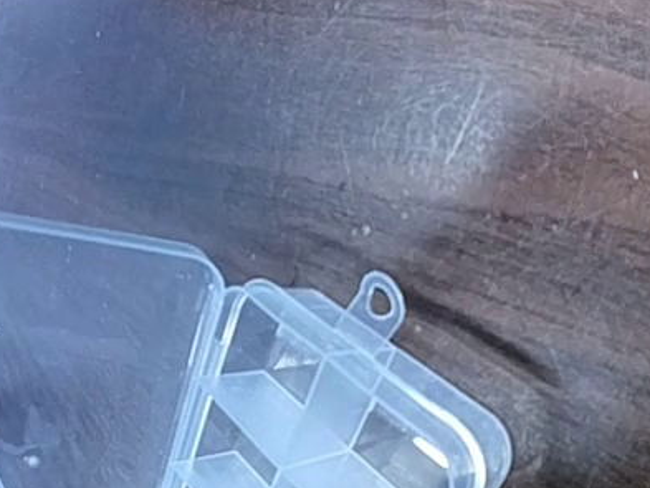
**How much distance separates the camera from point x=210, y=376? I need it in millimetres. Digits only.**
135

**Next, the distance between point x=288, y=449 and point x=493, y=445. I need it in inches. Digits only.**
1.9

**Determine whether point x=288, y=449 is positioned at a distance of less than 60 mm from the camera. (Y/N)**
N.

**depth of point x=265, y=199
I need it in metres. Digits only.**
0.134

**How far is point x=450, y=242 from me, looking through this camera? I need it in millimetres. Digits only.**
99

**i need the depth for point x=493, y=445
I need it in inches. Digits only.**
3.5

